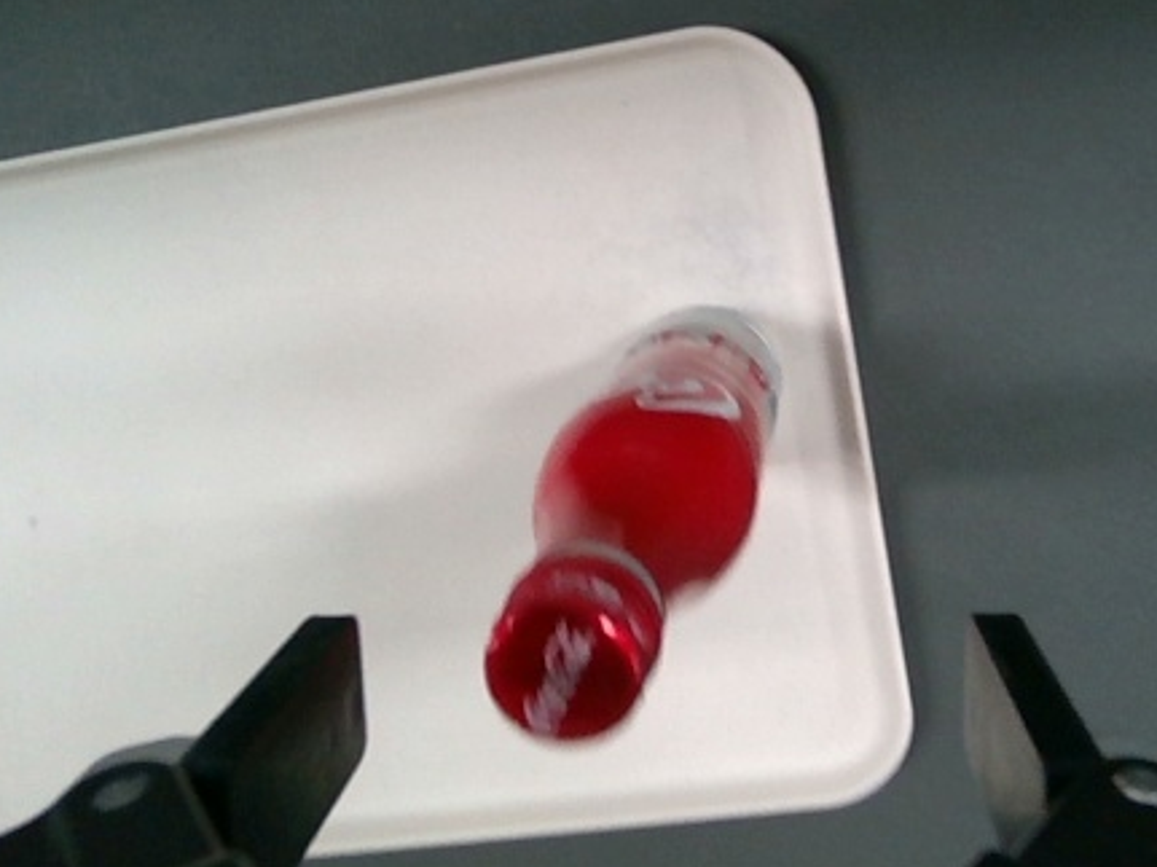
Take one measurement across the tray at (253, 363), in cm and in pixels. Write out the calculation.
Actual span ≈ 27.3 cm
Edges: (293, 107), (411, 847)
Apparent span = √((411 − 293)² + (847 − 107)²) = 749 px
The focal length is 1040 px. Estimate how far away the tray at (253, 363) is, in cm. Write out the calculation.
Depth = focal length × actual span ÷ apparent span = 1040 × 27.3 ÷ 749 = 37.9 cm
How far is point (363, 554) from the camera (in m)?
0.367
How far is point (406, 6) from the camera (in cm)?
33.5
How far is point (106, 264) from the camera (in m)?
0.358
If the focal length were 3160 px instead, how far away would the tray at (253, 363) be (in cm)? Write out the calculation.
Depth = focal length × actual span ÷ apparent span = 3160 × 27.3 ÷ 749 = 115.2 cm
